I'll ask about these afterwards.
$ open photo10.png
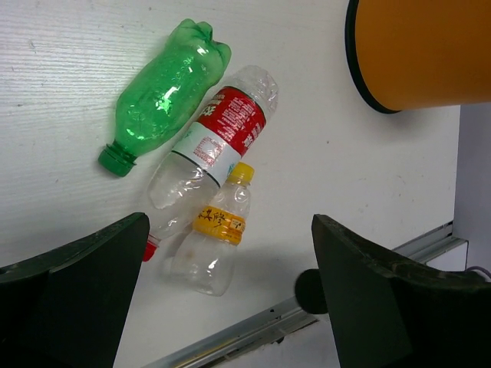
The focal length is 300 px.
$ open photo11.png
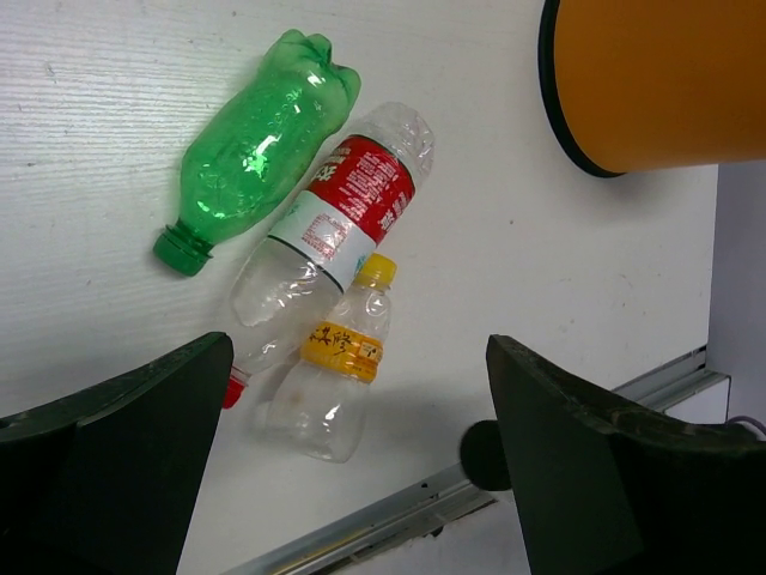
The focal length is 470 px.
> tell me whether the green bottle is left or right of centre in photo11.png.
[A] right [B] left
[B] left
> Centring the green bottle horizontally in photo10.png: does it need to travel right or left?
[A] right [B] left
[A] right
